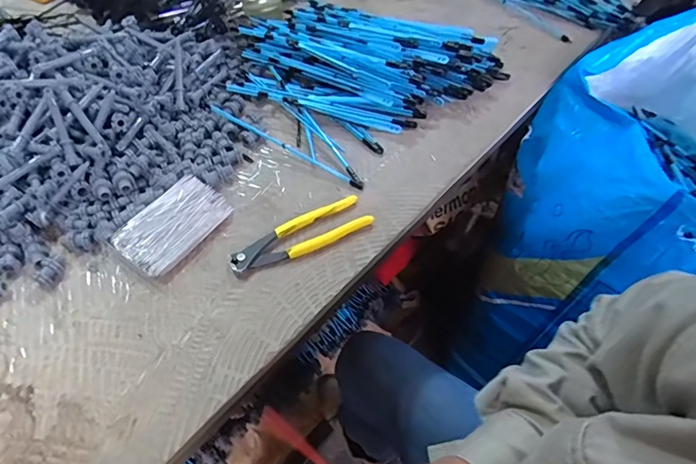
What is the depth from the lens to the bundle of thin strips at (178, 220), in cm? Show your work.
Edges: (129, 263), (213, 189)
Real size across the view ≈ 13.3 cm
Size in pixels = sqrt((213 - 129)^2 + (263 - 189)^2) = 112 px
Focal length ≈ 440 px
Distance = focal length * real size / size in pixels = 440 * 13.3 / 112 = 52.2 cm
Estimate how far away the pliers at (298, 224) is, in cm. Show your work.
Edges: (235, 272), (357, 197)
Real size across the view ≈ 16.4 cm
Size in pixels = sqrt((357 - 235)^2 + (272 - 197)^2) = 143 px
Distance = focal length * real size / size in pixels = 440 * 16.4 / 143 = 50.5 cm
